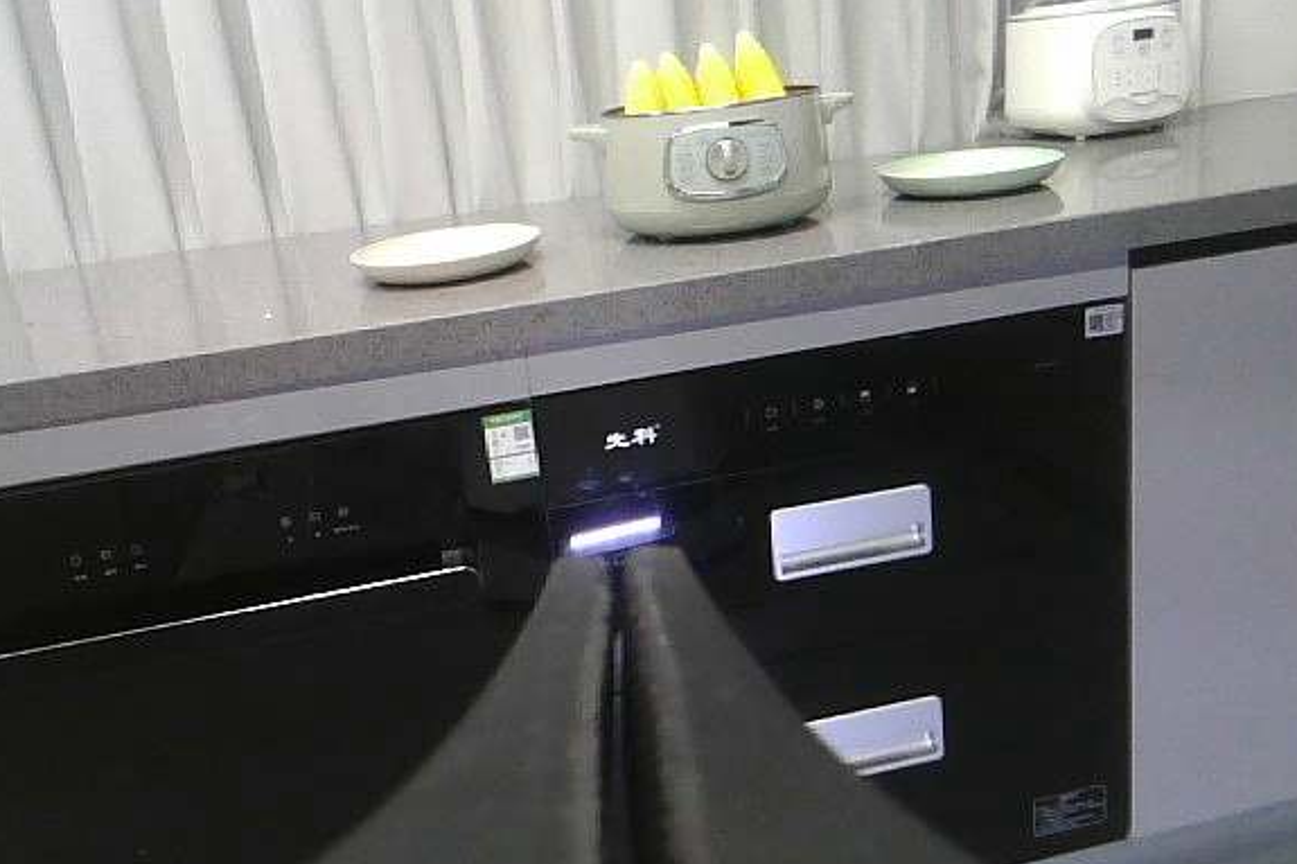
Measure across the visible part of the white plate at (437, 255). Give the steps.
Real span ≈ 17.4 cm
Opposite edges: (360, 266), (535, 243)
Span in pixels = √((535 − 360)² + (266 − 243)²) = 177 px
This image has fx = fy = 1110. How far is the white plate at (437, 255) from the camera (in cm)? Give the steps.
Depth = focal length × real span / span in pixels = 1110 × 17.4 / 177 = 109.1 cm
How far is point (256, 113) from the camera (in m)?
1.531
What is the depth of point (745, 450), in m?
1.066
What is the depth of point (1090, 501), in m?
1.149
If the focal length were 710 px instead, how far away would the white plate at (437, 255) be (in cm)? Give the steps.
Depth = focal length × real span / span in pixels = 710 × 17.4 / 177 = 69.8 cm
